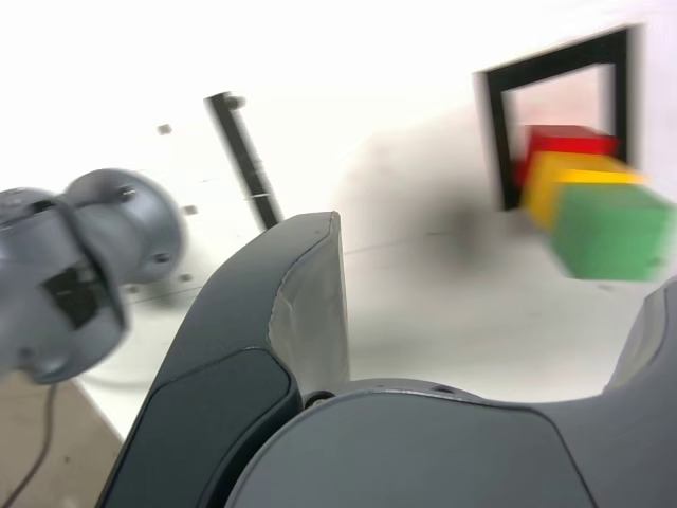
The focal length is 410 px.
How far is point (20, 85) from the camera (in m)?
0.31
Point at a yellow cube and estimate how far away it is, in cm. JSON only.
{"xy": [555, 168], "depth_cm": 23.8}
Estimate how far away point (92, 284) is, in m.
0.27
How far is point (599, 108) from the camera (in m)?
0.28
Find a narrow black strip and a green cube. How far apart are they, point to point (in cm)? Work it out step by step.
Narrow black strip: at (222, 105), depth ≈ 30.3 cm
Green cube: at (611, 232), depth ≈ 19.6 cm
Difference across the image ≈ 23.7 cm
Depth difference = 30.3 - 19.6 = 10.7 cm
Total distance = sqrt(difference across the image^2 + depth difference^2) = sqrt(23.7^2 + 10.7^2) = 26.0 cm
